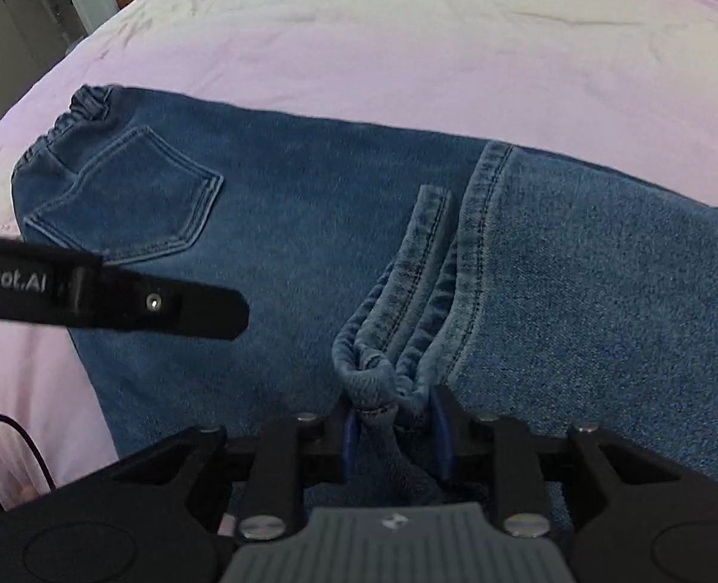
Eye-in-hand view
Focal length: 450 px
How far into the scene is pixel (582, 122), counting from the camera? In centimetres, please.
27.9
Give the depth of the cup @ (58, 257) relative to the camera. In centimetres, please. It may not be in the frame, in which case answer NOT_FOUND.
NOT_FOUND
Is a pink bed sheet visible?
yes
